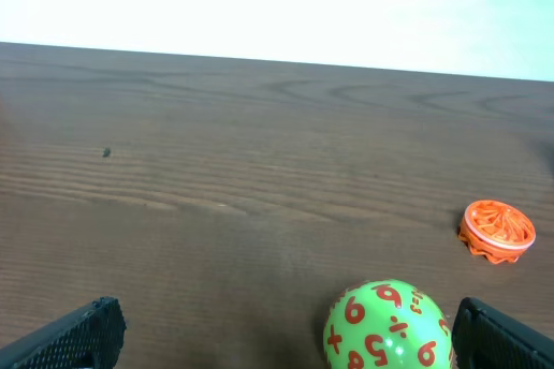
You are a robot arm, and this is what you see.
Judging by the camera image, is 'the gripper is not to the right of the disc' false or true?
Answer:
true
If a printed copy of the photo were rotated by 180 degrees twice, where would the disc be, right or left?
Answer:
right
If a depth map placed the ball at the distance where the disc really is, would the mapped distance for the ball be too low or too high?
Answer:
too high
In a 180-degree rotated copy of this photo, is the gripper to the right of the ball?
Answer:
yes
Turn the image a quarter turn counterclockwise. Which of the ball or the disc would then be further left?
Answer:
the disc
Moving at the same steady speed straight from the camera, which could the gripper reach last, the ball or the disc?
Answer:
the disc
